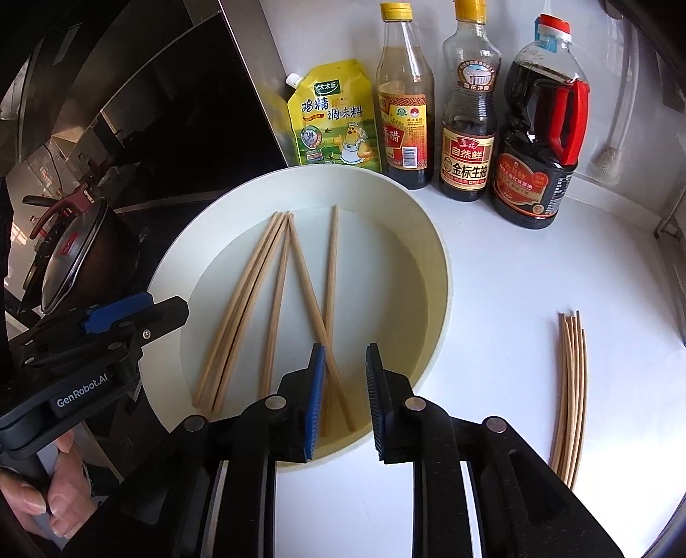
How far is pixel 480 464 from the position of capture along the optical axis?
0.056 metres

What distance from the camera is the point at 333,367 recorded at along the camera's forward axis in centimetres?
20.8

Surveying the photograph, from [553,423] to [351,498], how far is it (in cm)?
19.3

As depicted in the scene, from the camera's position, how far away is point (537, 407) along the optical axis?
0.173m

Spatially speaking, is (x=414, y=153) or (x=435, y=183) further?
(x=435, y=183)

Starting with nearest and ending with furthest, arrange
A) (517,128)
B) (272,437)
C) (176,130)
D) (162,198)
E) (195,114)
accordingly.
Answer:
(272,437) < (517,128) < (195,114) < (176,130) < (162,198)

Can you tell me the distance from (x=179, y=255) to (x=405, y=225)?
0.250m

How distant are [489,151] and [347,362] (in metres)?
0.271

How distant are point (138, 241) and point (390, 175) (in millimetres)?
388

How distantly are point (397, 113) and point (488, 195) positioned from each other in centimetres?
16.6

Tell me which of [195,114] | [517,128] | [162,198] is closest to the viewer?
[517,128]

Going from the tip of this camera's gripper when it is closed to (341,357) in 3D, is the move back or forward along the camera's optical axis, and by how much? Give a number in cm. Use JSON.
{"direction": "forward", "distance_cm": 8.4}

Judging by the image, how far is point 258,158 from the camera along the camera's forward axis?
0.338 m

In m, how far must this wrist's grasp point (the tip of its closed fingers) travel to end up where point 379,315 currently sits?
0.101

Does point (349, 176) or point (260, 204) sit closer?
point (349, 176)

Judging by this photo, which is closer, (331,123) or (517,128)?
(517,128)

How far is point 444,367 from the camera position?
0.702 ft

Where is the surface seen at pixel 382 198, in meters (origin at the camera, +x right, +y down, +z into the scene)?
(0.037, -0.093, 0.247)

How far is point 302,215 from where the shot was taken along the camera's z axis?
0.304 meters

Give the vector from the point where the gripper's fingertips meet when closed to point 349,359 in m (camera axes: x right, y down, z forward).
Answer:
(0.003, 0.019, 0.082)

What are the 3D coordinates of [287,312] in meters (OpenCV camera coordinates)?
(-0.054, 0.019, 0.244)

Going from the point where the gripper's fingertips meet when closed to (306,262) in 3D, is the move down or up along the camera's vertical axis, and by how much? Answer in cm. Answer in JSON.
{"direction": "up", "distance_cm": 6.6}

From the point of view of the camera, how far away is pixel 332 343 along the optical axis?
0.221 metres

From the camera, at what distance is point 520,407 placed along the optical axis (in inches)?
7.04

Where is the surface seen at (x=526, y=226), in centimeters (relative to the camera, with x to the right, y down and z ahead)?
(22.5, -8.1, 26.2)

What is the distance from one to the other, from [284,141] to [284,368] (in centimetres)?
30.4

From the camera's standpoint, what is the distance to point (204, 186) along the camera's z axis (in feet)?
1.362
